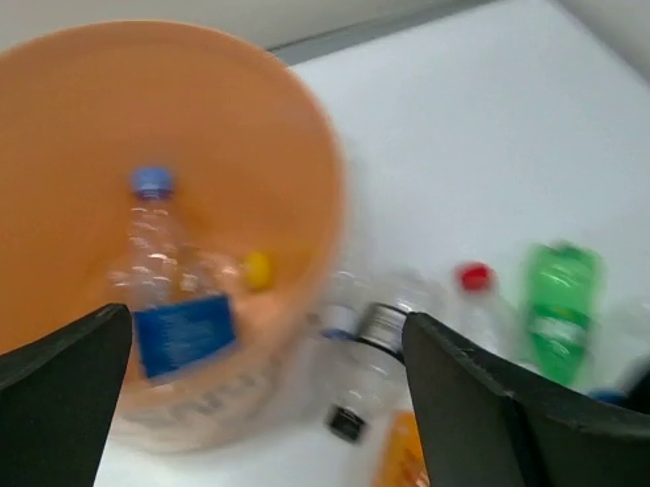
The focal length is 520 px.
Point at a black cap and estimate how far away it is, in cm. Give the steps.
Position in the image: (342, 420)
Opposite edges: (329, 416), (361, 432)
Size in pixels = √((361 - 329)² + (432 - 416)²) = 36 px
Physical size ≈ 2.9 cm
Distance = focal length × physical size / size in pixels = 520 × 2.9 / 36 = 41.9 cm
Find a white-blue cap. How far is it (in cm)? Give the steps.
Position in the image: (151, 182)
Opposite edges: (131, 182), (172, 182)
Size in pixels = 172 - 131 = 41 px
Physical size ≈ 3.3 cm
Distance = focal length × physical size / size in pixels = 520 × 3.3 / 41 = 41.9 cm
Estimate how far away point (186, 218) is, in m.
0.45
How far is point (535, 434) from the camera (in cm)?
7.0
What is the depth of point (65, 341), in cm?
11.0
